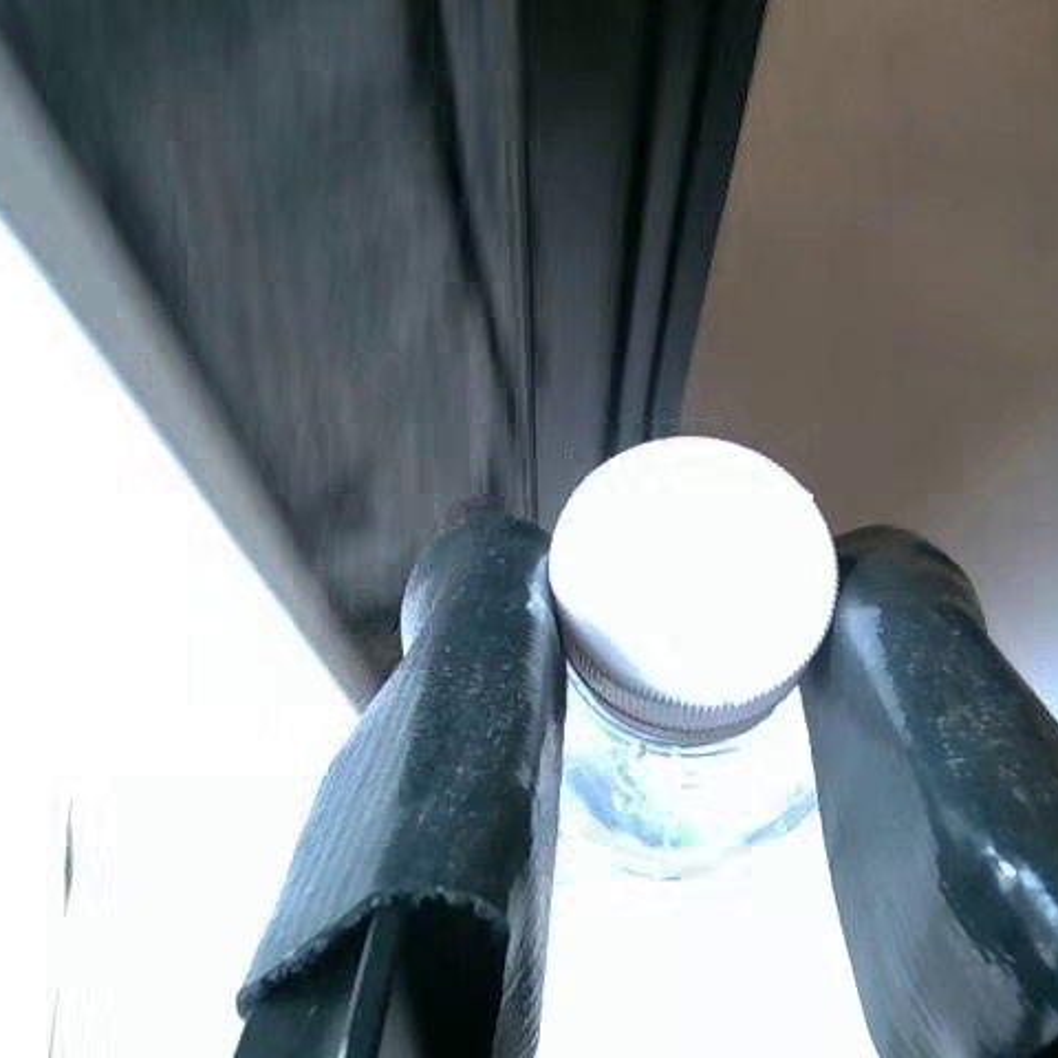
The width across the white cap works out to 3 cm.
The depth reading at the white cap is 8 cm.
